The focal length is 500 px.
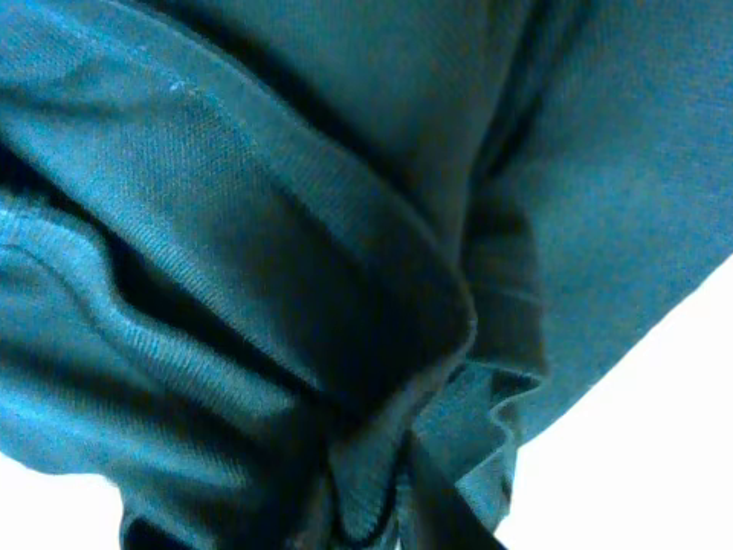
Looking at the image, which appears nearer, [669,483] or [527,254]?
[527,254]

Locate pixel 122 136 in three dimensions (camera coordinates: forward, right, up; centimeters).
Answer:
(9.4, -4.6, 2.6)

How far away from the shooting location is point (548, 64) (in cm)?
10.4

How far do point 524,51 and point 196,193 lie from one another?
73 millimetres

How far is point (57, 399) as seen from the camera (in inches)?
4.35

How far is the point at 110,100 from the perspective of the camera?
95mm

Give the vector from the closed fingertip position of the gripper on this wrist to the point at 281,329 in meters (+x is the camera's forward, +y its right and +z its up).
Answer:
(0.002, -0.016, 0.024)

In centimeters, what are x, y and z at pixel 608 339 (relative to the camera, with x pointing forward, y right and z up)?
(13.9, 6.8, -1.8)

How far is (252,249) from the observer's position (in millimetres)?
96

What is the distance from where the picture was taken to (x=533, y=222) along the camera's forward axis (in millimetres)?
119

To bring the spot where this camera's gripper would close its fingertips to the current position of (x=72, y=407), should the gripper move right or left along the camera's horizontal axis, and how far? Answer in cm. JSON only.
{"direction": "left", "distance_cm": 6.5}

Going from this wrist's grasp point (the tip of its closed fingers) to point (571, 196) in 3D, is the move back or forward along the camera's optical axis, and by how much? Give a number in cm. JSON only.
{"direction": "forward", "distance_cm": 2.0}

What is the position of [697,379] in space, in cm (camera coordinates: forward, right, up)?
(14.9, 10.0, -3.2)

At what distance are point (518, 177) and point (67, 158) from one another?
0.10m

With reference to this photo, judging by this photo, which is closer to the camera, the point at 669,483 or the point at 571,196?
the point at 571,196

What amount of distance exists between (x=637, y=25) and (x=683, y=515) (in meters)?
0.18

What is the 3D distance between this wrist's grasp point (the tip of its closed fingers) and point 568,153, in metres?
0.08

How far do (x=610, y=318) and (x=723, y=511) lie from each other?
4.33 inches

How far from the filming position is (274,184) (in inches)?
3.79

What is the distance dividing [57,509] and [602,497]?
26.6 cm

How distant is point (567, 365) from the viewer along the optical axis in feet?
0.47

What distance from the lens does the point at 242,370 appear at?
10.0cm

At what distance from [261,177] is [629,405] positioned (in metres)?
0.14

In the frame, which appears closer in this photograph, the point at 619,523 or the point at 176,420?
the point at 176,420

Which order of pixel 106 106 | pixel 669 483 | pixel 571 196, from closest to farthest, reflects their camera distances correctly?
pixel 106 106
pixel 571 196
pixel 669 483

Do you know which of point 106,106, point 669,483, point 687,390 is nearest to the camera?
point 106,106

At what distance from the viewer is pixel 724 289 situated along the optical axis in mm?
130
